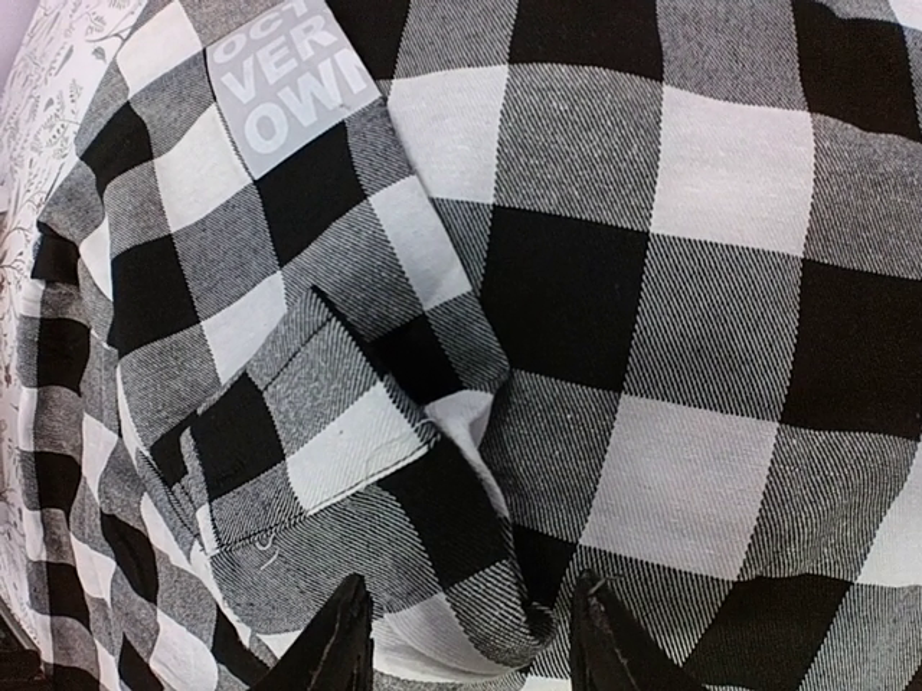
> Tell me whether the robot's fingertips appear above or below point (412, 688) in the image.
above
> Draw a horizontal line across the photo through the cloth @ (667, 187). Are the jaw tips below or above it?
below
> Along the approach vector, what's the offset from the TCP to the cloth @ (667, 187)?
roughly 5.3 cm
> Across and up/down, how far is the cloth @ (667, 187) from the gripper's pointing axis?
4.9 cm right, 7.5 cm up
